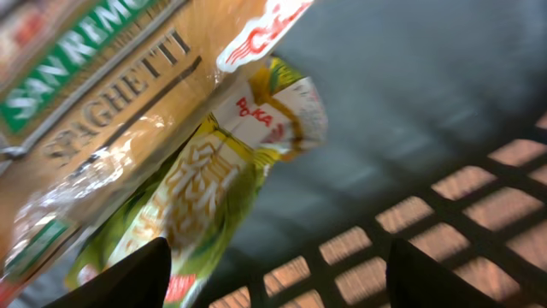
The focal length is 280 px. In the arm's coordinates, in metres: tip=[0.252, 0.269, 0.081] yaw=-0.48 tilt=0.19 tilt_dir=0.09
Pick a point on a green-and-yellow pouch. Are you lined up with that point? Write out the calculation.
Green-and-yellow pouch: at (214, 183)
Where the gripper would land: (253, 172)
Gap right in the image: about -0.017 m
Gap up in the image: about 0.023 m, ignoring height (the point only appears below the landing spot because of the viewpoint)
Image right, in the arm's axes = (cos(yaw), sin(yaw)) = (cos(-0.48), sin(-0.48)) = (0.887, -0.462)
Image up, in the arm's axes = (-sin(yaw), cos(yaw)) = (0.462, 0.887)
Move = gap right * image right + gap up * image up = -0.017 * (0.887, -0.462) + 0.023 * (0.462, 0.887) = (-0.004, 0.028) m
New position = tip + move = (0.252, 0.269) + (-0.004, 0.028) = (0.248, 0.297) m
Length of the move = sqrt((-0.004)^2 + 0.028^2) = 0.028 m
Lined up (within 0.02 m)? 0.028 >= 0.02, so no
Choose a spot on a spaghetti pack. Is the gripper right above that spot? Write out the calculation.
Spaghetti pack: at (95, 103)
Where the gripper would land: (253, 172)
Gap right in the image: about -0.052 m
Gap up in the image: about 0.050 m
Image right, in the arm's axes = (cos(yaw), sin(yaw)) = (cos(-0.48), sin(-0.48)) = (0.887, -0.462)
Image up, in the arm's axes = (-sin(yaw), cos(yaw)) = (0.462, 0.887)
Move = gap right * image right + gap up * image up = -0.052 * (0.887, -0.462) + 0.050 * (0.462, 0.887) = (-0.023, 0.068) m
New position = tip + move = (0.252, 0.269) + (-0.023, 0.068) = (0.229, 0.337) m
Length of the move = sqrt((-0.023)^2 + 0.068^2) = 0.072 m
Lined up (within 0.02 m)? 0.072 >= 0.02, so no
